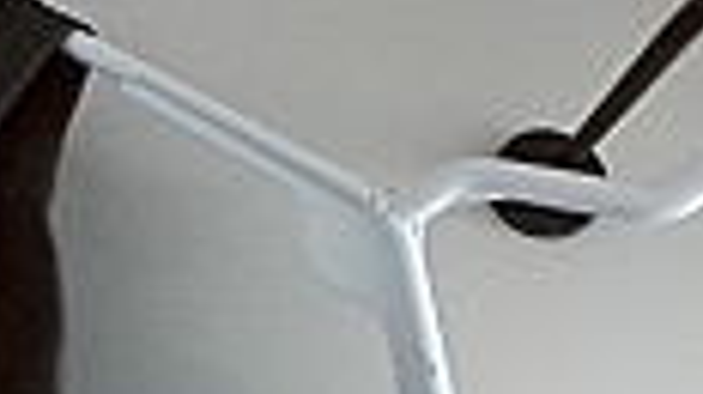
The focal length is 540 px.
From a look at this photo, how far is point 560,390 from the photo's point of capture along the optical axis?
16.8 cm

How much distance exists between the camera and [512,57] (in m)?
0.213

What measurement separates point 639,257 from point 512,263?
39 mm

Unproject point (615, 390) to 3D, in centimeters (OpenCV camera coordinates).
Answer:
(8.0, 5.9, 16.7)

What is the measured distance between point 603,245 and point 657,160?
0.159ft

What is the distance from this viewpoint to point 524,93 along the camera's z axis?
206 millimetres

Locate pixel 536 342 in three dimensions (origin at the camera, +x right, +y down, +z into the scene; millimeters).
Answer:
(58, 46, 174)

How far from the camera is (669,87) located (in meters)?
0.211

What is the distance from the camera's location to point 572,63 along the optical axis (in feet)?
0.687

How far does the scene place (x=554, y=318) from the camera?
17.5 cm

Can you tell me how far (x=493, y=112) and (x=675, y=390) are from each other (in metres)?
0.107

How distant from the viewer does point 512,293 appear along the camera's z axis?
179 mm

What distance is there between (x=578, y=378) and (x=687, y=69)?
124 millimetres

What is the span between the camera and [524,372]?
0.560ft

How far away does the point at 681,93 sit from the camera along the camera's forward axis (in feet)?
0.693

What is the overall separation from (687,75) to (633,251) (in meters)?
0.076

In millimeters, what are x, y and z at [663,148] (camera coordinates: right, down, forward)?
(113, -17, 208)

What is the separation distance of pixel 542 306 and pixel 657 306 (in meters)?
0.035
